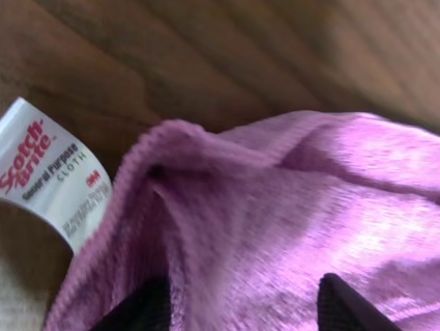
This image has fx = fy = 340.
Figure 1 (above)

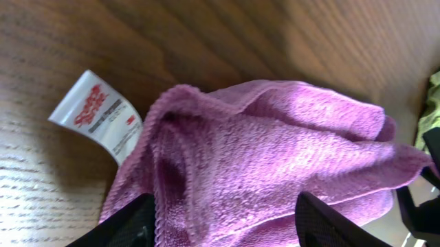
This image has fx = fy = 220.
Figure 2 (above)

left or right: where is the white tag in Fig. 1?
left

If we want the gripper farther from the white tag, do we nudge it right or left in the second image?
right

